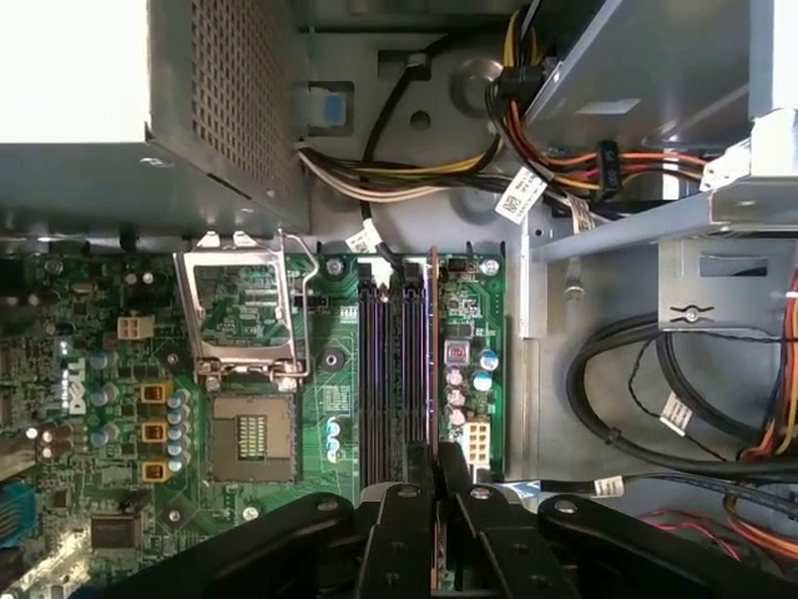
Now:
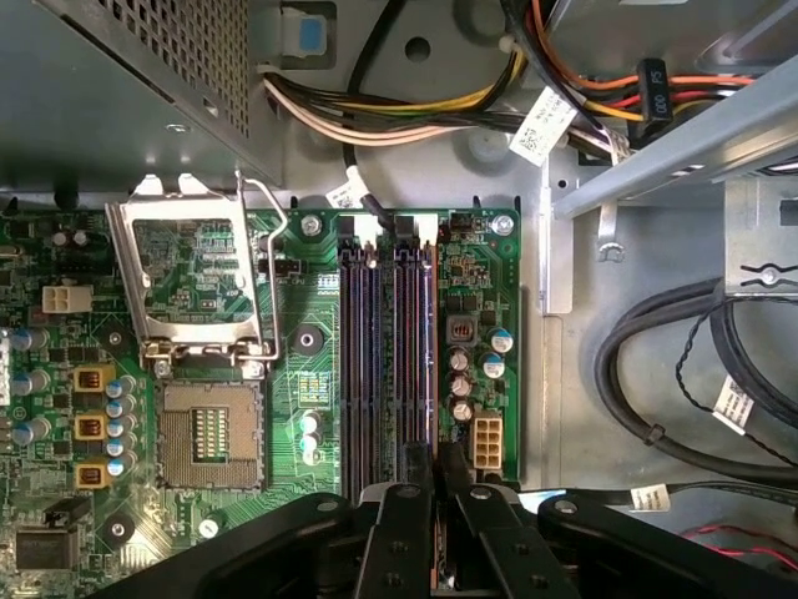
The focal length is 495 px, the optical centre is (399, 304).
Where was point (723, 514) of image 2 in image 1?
[668, 500]
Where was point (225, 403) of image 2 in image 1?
[263, 412]
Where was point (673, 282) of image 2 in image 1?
[630, 311]
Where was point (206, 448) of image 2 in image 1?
[248, 449]
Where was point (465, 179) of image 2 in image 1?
[459, 226]
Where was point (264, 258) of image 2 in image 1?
[299, 295]
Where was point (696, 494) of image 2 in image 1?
[646, 483]
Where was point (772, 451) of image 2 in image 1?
[706, 448]
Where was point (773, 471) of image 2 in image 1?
[708, 465]
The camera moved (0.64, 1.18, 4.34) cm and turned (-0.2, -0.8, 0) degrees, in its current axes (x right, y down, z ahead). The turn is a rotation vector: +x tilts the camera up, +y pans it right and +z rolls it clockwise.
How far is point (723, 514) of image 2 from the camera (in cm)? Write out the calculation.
Match in image 1: (668, 500)
Lens distortion: small
Without the rotation = (668, 500) rotated by (0.2, 0.8, 0) degrees = (677, 500)
Shift in x = 677 - 723 = -46 px
Pixels from centre = 677 - 399 = 278 px
Depth = (focal length × move right - pixels from centre × move ahead) / shift = (495 × 0.64 - 278 × 4.34) / (-46) = (316.8 - 1206.52) / (-46) = -889.72 / (-46) = 19.3 cm
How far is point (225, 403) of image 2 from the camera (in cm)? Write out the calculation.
Match in image 1: (263, 412)
Lens distortion: small
Without the rotation = (263, 412) rotated by (0.2, 0.8, 0) degrees = (271, 410)
Shift in x = 271 - 225 = 46 px
Pixels from centre = 271 - 399 = -128 px
Depth = (focal length × move right - pixels from centre × move ahead) / shift = (495 × 0.64 - (-128) × 4.34) / 46 = (316.8 - (-555.52)) / 46 = 872.32 / 46 = 19.0 cm
